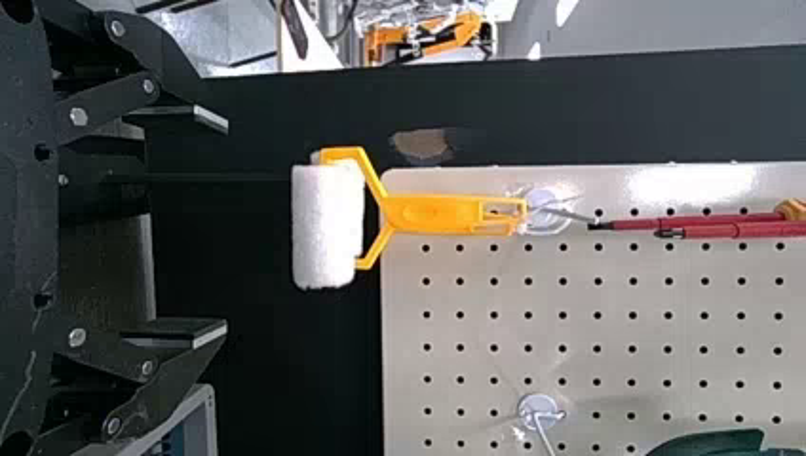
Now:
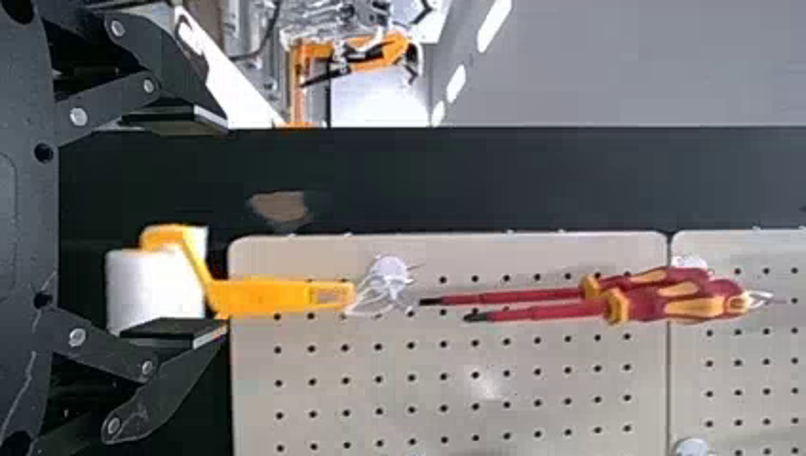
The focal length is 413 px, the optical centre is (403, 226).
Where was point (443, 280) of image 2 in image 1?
[599, 213]
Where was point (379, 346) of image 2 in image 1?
[529, 281]
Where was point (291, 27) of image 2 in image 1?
[365, 13]
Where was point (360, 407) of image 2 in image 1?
[508, 343]
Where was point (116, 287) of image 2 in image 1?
[301, 198]
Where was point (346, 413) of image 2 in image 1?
[494, 348]
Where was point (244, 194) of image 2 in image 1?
[386, 131]
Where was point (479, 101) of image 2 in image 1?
hidden
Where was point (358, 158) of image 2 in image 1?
[500, 92]
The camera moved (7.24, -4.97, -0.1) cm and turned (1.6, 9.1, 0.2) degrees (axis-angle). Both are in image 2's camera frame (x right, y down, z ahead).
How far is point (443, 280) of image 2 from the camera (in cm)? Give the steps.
Same point in image 1: (599, 213)
Lens distortion: small
With the camera's turn undone = (599, 213) rotated by (-1.6, -9.1, -0.2) degrees = (524, 224)
Parallax in x = 524 - 443 = 81 px
Pixels from centre = 524 - 403 = 121 px
Depth = (focal length × move right - pixels from centre × move ahead) / parallax = (413 × 7.24 - 121 × (-0.1)) / 81 = (2990.12 - (-12.1)) / 81 = 3002.22 / 81 = 37.1 cm
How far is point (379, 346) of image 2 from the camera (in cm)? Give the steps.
Same point in image 1: (529, 281)
Lens distortion: small
With the camera's turn undone = (529, 281) rotated by (-1.6, -9.1, -0.2) degrees = (461, 290)
Parallax in x = 461 - 379 = 82 px
Pixels from centre = 461 - 403 = 58 px
Depth = (focal length × move right - pixels from centre × move ahead) / parallax = (413 × 7.24 - 58 × (-0.1)) / 82 = (2990.12 - (-5.8)) / 82 = 2995.92 / 82 = 36.5 cm
